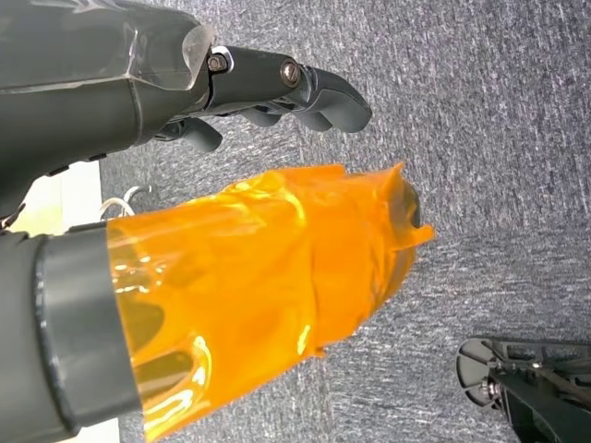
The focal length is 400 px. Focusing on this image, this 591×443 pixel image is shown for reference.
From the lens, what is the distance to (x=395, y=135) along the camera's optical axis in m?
0.636

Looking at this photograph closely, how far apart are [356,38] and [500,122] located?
0.895 ft

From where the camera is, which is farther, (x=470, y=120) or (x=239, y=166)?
(x=239, y=166)

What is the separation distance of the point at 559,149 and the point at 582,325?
0.700ft

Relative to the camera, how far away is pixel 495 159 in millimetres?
554

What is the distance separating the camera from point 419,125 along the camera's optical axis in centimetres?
61.4

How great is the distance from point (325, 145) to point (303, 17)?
244 millimetres

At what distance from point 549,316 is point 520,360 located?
0.067 m

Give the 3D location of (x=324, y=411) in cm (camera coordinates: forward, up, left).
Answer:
(71.9, -34.3, -5.1)

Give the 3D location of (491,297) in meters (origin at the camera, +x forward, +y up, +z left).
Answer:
(0.557, -0.103, -0.264)

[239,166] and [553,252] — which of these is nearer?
[553,252]

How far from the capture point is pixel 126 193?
104.9 centimetres

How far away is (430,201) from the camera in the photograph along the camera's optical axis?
60.6cm

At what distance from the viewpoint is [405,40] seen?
2.051 feet

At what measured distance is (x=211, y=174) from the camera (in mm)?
890

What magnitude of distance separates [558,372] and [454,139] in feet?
1.051

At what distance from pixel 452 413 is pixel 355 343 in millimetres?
171

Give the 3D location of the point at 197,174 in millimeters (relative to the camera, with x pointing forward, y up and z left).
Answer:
(919, 109, 231)

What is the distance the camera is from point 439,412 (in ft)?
1.963

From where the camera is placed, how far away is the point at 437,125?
23.59 inches
